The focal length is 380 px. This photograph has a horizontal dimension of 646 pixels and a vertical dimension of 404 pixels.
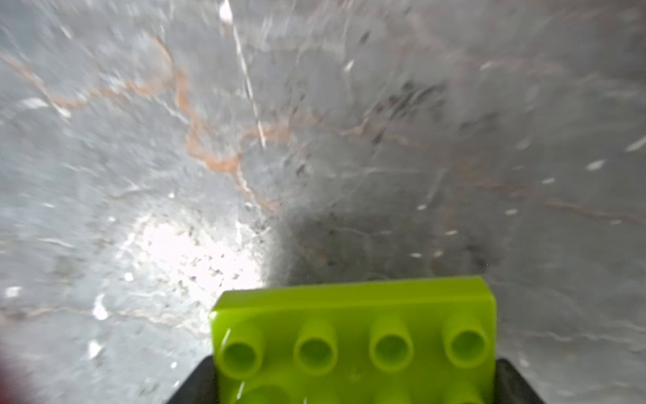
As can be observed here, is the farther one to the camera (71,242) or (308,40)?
(71,242)

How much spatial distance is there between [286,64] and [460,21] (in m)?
0.048

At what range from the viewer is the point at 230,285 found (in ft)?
0.398

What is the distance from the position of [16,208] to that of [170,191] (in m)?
0.049

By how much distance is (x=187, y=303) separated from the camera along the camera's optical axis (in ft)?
0.409

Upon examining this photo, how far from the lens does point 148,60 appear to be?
108 millimetres

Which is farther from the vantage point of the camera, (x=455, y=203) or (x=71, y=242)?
(x=71, y=242)

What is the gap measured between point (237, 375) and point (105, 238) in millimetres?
64

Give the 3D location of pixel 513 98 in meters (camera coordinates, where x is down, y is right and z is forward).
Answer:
(-0.026, 0.051, 0.096)

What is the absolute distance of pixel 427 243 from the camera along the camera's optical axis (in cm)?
10.9

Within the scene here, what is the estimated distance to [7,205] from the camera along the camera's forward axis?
12.6 cm

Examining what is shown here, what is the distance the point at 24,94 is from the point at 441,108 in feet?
0.392

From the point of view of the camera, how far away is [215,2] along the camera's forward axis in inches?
4.00

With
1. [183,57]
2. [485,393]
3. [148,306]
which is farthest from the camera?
[148,306]

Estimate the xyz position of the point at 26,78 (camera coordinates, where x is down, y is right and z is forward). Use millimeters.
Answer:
(-34, -85, 115)

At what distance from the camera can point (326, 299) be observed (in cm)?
8.9

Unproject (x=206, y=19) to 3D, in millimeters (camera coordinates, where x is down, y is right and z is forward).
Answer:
(-47, -32, 103)

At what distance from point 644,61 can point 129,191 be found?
14.6 centimetres

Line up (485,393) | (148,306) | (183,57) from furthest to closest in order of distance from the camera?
(148,306), (183,57), (485,393)

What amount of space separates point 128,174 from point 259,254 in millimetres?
44

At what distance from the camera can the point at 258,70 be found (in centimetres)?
10.4

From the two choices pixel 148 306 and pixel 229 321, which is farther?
pixel 148 306

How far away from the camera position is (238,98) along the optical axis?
0.107 m
